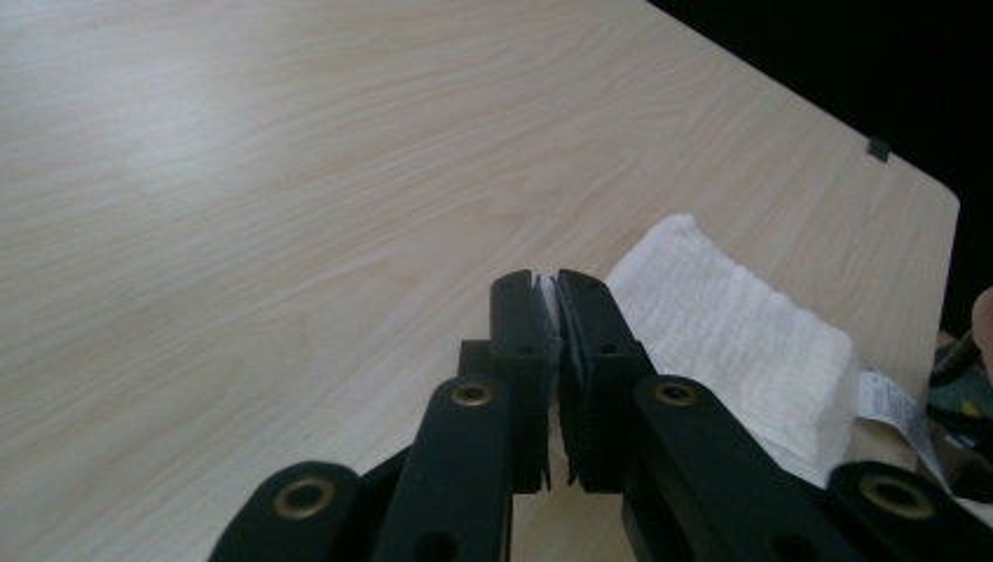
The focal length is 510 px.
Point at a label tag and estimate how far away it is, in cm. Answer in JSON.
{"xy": [893, 403], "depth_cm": 28.2}
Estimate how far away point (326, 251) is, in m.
0.239
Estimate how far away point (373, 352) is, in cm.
21.4
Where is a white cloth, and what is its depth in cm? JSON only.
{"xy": [727, 340], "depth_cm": 27.5}
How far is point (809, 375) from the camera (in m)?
0.276
